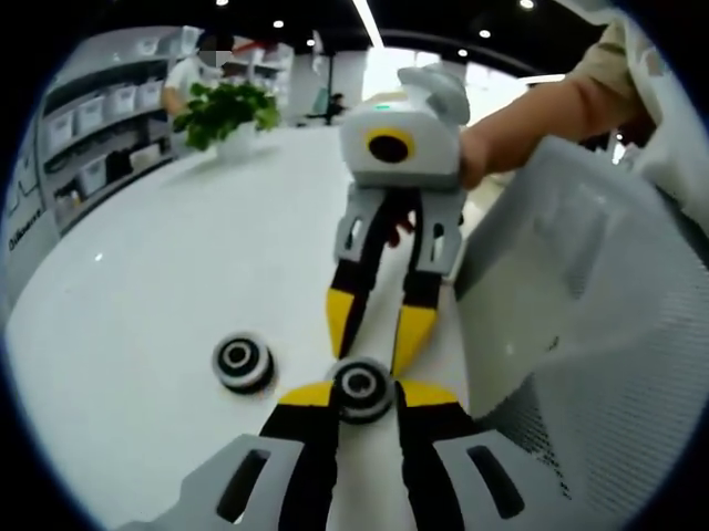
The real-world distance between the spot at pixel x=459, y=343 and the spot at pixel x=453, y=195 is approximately 12cm.
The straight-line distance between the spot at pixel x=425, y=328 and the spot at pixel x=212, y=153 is 112cm.
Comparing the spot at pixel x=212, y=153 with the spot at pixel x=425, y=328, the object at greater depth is the spot at pixel x=212, y=153.
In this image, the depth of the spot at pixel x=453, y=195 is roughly 14cm.
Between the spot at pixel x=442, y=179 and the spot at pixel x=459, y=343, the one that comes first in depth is the spot at pixel x=442, y=179.
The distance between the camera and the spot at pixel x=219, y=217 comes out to 32cm.
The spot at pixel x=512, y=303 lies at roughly 19cm from the camera.
